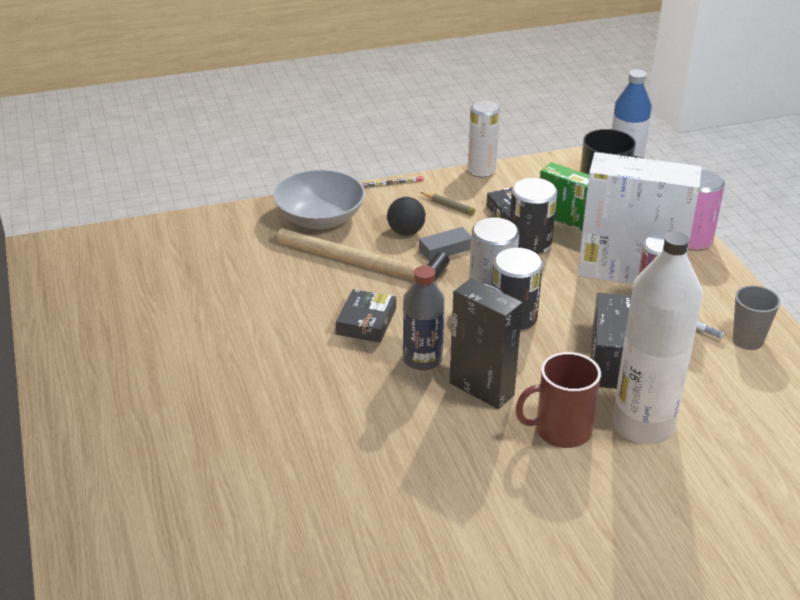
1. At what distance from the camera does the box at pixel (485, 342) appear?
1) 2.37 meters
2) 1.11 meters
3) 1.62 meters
3
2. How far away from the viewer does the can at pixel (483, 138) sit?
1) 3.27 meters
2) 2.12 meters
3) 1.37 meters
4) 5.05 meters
2
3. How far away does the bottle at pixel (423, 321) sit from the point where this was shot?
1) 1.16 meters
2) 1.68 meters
2
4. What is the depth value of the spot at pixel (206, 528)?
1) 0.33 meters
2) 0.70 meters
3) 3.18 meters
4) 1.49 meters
4
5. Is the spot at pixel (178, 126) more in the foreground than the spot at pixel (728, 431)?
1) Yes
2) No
2
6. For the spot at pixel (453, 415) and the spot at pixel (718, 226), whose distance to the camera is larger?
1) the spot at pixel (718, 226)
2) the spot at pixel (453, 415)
1
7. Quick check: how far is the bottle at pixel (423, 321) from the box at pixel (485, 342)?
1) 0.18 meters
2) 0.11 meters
2
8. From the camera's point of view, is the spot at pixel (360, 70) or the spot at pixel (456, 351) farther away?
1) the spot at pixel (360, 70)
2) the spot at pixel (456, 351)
1
